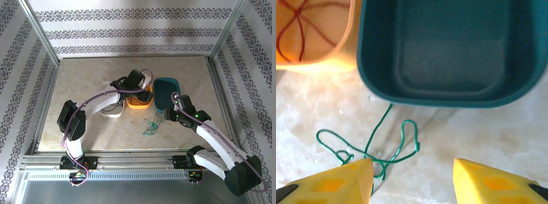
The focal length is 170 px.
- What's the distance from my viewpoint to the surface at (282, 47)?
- 249 millimetres
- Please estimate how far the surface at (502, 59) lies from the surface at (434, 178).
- 156 millimetres
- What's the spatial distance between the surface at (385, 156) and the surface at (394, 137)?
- 27 millimetres
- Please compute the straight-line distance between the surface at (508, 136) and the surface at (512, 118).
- 20 millimetres
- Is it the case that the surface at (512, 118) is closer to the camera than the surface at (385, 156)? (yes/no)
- yes
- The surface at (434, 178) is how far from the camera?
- 195 millimetres
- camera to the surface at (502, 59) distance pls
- 186 millimetres
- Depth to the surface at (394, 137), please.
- 213 millimetres
